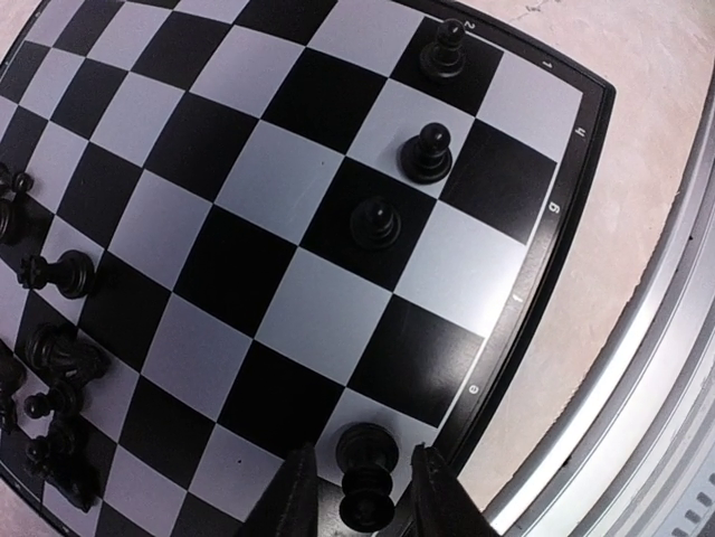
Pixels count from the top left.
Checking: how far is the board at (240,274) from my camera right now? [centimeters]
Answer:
11.8 cm.
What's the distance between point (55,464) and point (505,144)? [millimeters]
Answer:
202 mm.
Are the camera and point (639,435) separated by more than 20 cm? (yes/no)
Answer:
No.
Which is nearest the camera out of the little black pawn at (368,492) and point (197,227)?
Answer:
The little black pawn at (368,492).
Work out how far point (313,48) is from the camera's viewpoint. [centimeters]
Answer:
12.2 cm.
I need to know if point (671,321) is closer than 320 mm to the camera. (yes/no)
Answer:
Yes.
